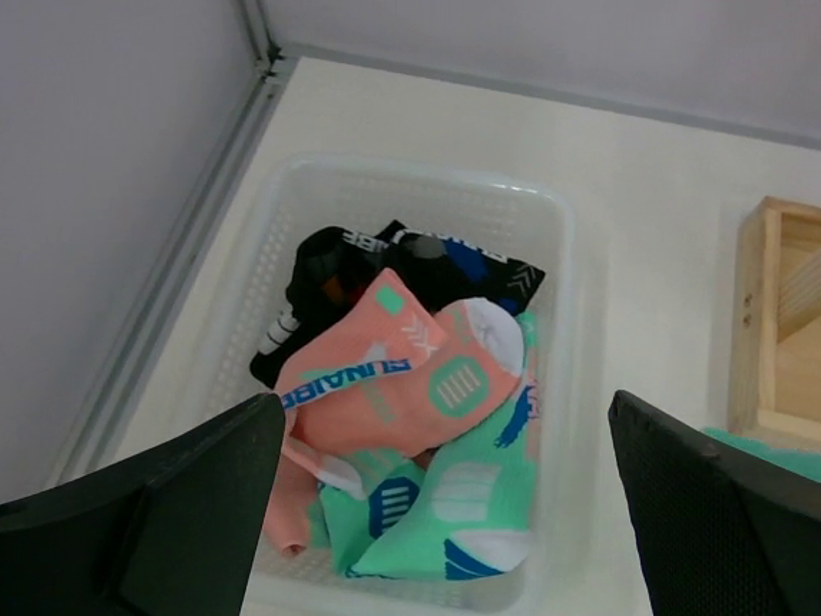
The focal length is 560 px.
Q: Which way is the black sock at pixel <330, 270> from the gripper, left or right?
A: left
Q: Point to any socks, then give the depth in cm.
A: <466, 383>, 44.0 centimetres
